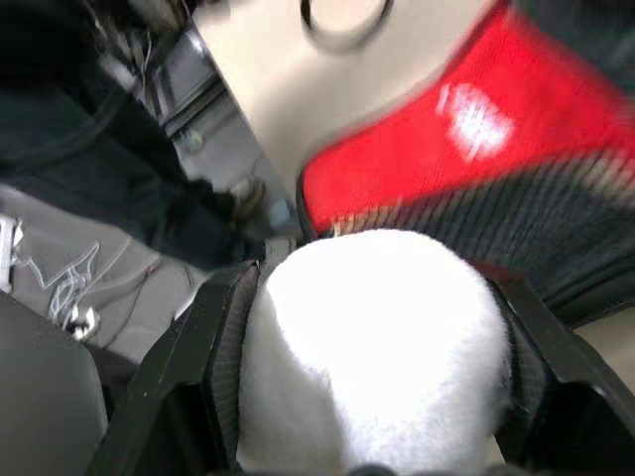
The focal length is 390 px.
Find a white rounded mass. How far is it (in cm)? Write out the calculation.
Pixel: (377, 347)
Edges: (242, 353), (511, 353)
Span in the image = 511 - 242 = 269 px
Real span ~ 5.0 cm
Depth = focal length * real span / span in the image = 390 * 5.0 / 269 = 7.2 cm
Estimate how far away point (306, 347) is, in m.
0.072
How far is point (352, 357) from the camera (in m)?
0.069
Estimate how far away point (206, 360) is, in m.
0.063
